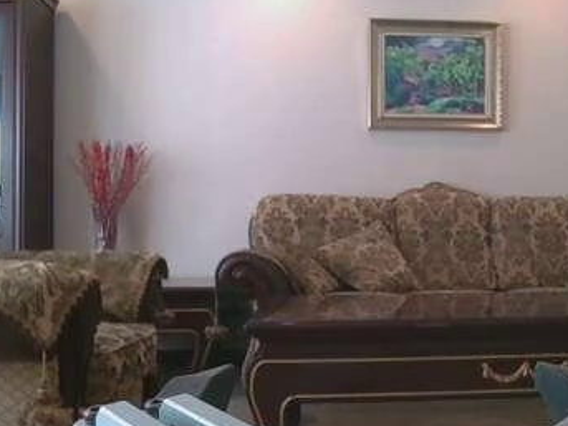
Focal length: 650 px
Please check if the framed painting near (434, 73)'s width goes beyond 1 ft.
A) Yes
B) No
A)
Estimate the true distance between the framed painting near (434, 73) and the table near (550, 343).
A) 3.9 ft
B) 8.1 ft
B)
distance camera the framed painting near (434, 73)
A) 24.6 ft
B) 6.6 ft
C) 12.8 ft
C)
depth of the table near (550, 343)
A) 5.7 ft
B) 11.9 ft
C) 8.3 ft
A)
